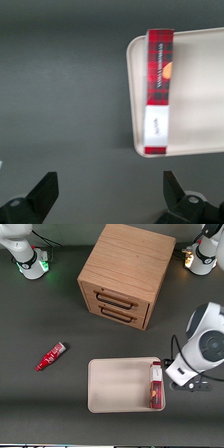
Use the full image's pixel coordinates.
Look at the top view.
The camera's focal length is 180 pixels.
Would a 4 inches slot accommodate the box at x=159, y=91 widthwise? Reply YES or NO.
YES.
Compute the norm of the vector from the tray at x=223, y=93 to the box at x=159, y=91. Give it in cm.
Roughly 18.8 centimeters.
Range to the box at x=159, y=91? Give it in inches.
Roughly 11.9 inches.
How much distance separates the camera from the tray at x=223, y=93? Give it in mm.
Roughly 397 millimeters.
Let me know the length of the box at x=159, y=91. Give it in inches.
Roughly 8.8 inches.
